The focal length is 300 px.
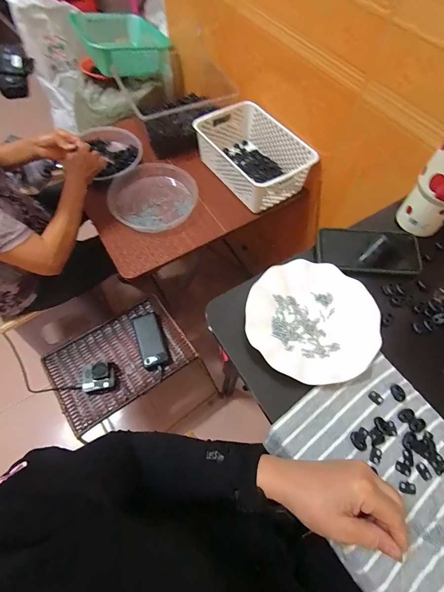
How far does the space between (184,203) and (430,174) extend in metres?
0.570

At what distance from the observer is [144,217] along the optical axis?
0.812 meters

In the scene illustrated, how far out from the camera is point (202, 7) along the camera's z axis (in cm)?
97.4

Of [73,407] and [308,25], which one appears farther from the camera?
[73,407]

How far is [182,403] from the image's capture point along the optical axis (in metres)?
1.077

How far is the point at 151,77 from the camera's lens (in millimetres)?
1152

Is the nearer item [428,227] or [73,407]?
[428,227]

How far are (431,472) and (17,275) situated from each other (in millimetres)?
938

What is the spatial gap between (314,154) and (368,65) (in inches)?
8.67

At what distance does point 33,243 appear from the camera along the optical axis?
660mm

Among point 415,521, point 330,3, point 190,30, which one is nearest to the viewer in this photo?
point 415,521

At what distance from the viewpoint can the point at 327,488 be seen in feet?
0.974

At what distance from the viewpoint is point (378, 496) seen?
0.285 metres

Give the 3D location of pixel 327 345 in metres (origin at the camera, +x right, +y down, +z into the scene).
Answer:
(0.148, 0.070, 0.426)

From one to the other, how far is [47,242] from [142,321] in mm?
318

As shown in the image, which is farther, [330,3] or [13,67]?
[330,3]

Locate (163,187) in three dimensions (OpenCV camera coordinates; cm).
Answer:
(-16.8, -31.1, 86.8)

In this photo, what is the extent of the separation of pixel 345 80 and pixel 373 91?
0.080 meters

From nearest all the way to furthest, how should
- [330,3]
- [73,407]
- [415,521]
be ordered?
1. [415,521]
2. [330,3]
3. [73,407]

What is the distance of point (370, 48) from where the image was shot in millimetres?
559

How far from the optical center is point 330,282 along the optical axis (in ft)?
1.530

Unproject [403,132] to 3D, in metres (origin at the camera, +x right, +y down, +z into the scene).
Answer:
(0.351, -0.317, 0.585)

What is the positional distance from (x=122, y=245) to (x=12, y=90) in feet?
1.178
